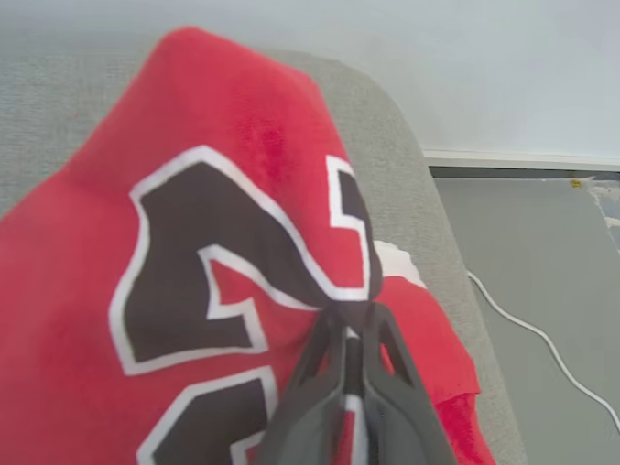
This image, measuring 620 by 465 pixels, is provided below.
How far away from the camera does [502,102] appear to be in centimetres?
60.5

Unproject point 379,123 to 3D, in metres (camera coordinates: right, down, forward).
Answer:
(0.057, -0.088, 0.381)

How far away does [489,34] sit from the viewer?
507 millimetres

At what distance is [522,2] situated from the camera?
479 mm

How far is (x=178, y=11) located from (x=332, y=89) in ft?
0.553

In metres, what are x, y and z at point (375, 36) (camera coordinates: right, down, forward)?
(0.069, -0.199, 0.494)

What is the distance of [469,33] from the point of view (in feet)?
1.655

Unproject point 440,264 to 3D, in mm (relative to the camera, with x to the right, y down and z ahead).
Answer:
(91, 22, 310)

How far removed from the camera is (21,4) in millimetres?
418

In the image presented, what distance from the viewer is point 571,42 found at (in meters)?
0.530

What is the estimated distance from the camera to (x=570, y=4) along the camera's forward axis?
485 millimetres

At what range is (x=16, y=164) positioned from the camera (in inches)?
9.73

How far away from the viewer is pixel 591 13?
49.8 cm
